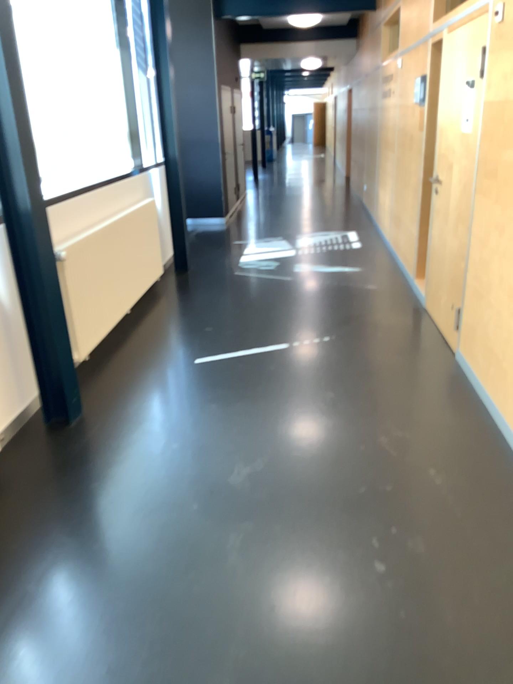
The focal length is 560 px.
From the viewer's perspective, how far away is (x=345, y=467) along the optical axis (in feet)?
8.65

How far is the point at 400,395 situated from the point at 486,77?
5.91 ft

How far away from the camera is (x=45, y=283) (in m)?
2.86

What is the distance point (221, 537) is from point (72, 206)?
2624 millimetres

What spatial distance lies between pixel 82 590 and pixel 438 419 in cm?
194

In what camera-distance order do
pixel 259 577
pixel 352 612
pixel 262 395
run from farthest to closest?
pixel 262 395 → pixel 259 577 → pixel 352 612

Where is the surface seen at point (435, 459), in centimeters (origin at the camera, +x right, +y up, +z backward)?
(85, -59, -266)

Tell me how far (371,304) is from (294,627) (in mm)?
3302

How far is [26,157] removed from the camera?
2.75 m

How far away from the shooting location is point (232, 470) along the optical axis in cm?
265

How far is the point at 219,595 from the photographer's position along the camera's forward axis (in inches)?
76.6

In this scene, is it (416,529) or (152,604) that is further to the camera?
(416,529)

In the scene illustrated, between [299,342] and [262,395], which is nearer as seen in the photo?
[262,395]

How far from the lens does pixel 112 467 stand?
2.70 meters

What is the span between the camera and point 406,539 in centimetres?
217

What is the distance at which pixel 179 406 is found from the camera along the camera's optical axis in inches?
129

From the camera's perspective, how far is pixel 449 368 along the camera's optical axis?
11.7ft

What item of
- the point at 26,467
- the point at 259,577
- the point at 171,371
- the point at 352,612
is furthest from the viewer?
the point at 171,371

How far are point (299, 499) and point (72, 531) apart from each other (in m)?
0.95

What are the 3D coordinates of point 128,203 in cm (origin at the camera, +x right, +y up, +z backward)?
(-111, 115, -491)

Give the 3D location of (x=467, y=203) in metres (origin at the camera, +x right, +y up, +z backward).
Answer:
(1.27, 0.79, -3.38)

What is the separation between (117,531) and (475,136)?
280cm

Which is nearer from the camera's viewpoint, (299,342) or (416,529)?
(416,529)
